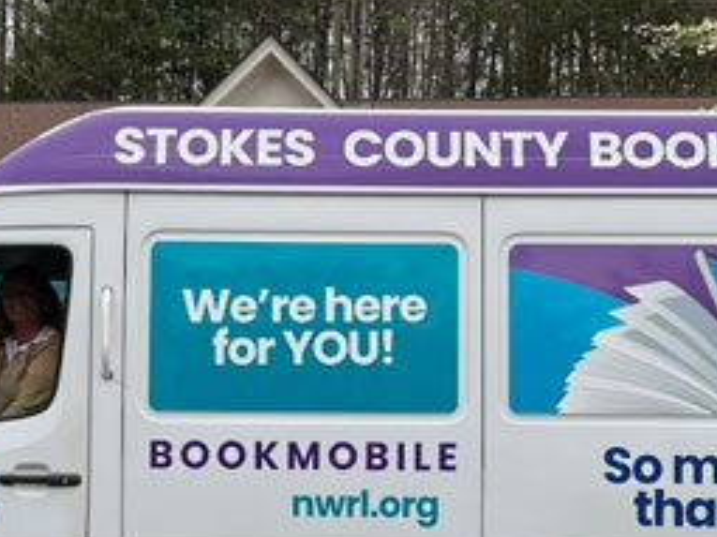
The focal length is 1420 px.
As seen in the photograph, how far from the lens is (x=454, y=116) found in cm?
500

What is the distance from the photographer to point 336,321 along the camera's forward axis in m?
4.73

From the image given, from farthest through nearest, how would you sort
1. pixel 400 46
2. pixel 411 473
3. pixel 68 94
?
pixel 400 46 → pixel 68 94 → pixel 411 473

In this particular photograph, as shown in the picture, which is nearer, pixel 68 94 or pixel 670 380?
pixel 670 380

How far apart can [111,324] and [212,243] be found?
1.42 ft

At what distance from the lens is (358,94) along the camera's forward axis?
3981cm

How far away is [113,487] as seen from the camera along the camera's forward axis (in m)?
4.69

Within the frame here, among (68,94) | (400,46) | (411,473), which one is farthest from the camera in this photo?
(400,46)

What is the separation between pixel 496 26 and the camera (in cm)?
3821

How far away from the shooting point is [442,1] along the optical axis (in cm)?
4041

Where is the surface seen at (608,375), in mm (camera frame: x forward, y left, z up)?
(4747, -837, -358)

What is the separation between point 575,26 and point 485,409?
3009 centimetres

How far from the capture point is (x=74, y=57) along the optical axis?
111 feet

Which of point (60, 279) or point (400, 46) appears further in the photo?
point (400, 46)

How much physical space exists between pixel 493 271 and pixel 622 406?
2.05 ft

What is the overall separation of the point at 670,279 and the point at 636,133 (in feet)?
1.71

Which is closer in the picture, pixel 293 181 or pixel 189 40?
pixel 293 181

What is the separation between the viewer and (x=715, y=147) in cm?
486

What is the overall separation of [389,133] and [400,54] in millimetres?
36566

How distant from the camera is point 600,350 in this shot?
15.6 ft

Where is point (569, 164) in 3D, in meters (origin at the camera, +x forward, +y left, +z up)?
(4.86, -0.71, 0.35)

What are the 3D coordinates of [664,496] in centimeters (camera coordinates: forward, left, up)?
(468, -102, -75)

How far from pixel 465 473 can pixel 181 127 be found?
152cm
